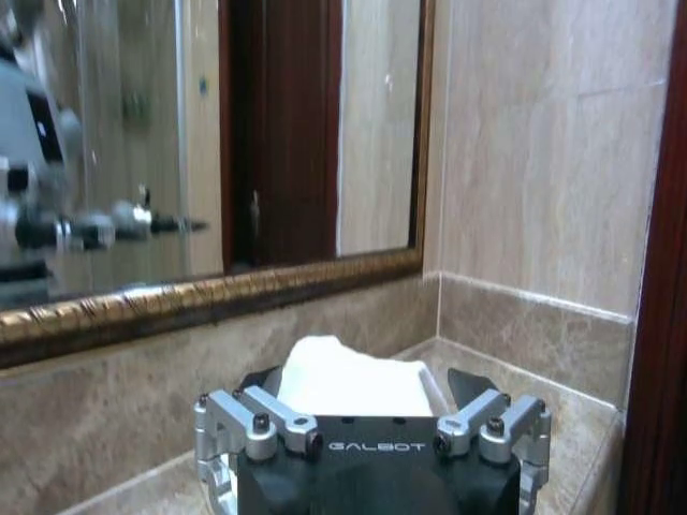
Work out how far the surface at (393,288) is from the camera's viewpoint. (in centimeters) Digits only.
71.6
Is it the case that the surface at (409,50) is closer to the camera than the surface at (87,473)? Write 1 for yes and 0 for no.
0
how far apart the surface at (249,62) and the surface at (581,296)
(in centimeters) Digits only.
145.1
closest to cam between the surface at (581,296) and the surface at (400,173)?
surface at (581,296)
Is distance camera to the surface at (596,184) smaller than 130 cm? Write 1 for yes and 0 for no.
1
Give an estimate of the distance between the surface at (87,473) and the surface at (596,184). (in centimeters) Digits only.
82.1
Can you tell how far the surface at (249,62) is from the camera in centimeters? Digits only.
155.4
